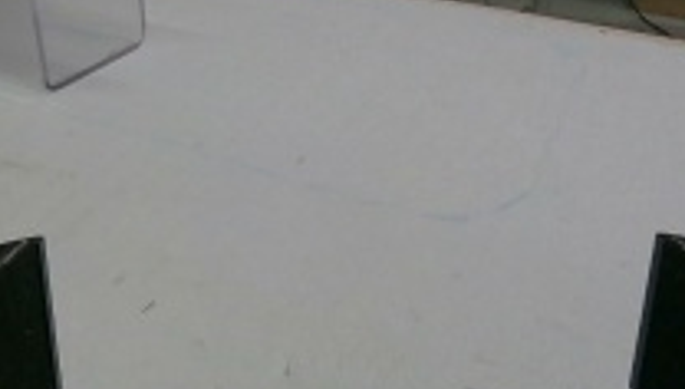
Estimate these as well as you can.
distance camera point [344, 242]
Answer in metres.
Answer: About 0.215 m.
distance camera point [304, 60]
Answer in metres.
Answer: About 0.329 m.
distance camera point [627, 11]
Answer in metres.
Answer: About 2.499 m.
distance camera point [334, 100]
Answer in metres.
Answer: About 0.296 m.
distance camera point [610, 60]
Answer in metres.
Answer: About 0.347 m.
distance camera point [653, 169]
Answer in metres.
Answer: About 0.263 m.
